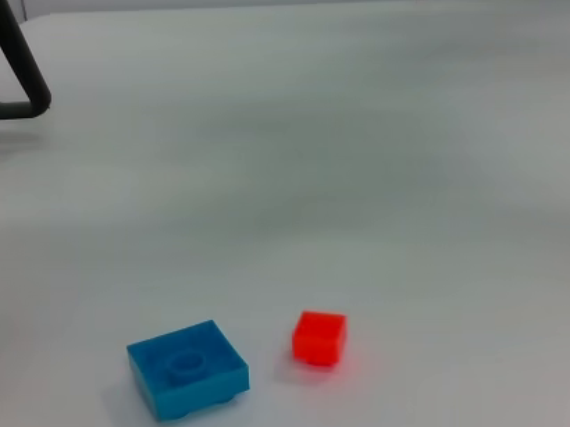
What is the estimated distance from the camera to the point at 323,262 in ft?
1.160

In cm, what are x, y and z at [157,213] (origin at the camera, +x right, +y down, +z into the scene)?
(-6.1, 0.0, 40.3)

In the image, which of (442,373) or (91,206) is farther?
(91,206)

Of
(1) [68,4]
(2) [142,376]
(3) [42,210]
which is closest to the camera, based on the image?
(2) [142,376]

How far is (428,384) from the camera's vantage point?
28.0 centimetres

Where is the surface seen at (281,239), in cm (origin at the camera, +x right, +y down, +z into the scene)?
(-0.2, 1.2, 37.3)

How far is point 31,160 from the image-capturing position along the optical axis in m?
0.474

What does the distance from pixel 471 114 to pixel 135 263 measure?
229 millimetres

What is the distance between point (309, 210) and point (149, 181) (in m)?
0.093

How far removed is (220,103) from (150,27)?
0.230 m

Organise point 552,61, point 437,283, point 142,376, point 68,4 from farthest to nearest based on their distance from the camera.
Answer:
point 68,4, point 552,61, point 437,283, point 142,376

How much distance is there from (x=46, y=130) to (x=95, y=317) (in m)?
0.225

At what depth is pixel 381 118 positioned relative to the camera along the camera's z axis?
496mm

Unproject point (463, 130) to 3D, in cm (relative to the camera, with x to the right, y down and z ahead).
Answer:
(9.7, -4.6, 47.2)

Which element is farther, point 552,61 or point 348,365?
point 552,61

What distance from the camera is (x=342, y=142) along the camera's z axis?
469mm

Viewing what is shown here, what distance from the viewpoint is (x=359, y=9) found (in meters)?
0.736

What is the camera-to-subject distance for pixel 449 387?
0.278 meters

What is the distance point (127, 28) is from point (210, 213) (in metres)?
0.389

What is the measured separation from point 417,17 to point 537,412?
18.86 inches

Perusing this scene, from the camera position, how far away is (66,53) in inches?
26.63

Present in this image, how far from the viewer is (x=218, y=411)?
27.3cm
